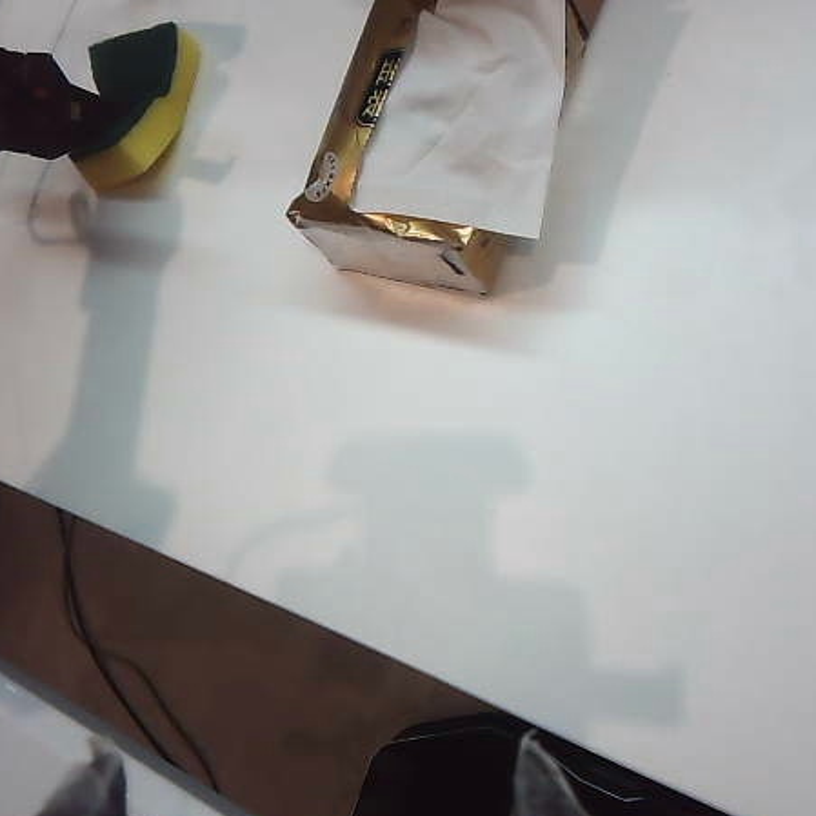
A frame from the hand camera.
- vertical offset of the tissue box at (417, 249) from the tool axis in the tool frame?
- 4.4cm down
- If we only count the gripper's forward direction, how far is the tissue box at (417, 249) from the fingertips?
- 30.3cm
